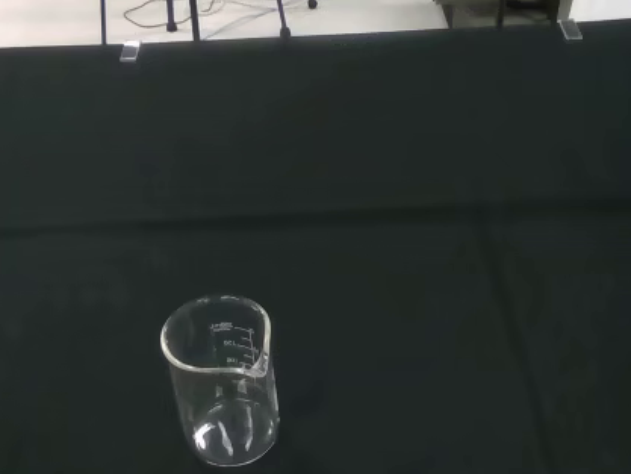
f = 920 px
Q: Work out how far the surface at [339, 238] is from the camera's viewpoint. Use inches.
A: 30.7 in
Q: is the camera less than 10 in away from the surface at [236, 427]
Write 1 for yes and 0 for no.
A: 0
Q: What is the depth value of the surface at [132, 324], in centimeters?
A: 70.8 cm
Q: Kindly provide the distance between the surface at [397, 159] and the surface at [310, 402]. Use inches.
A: 11.9 in
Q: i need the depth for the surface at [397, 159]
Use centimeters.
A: 86.6 cm
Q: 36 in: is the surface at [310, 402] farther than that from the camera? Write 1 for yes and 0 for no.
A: 0
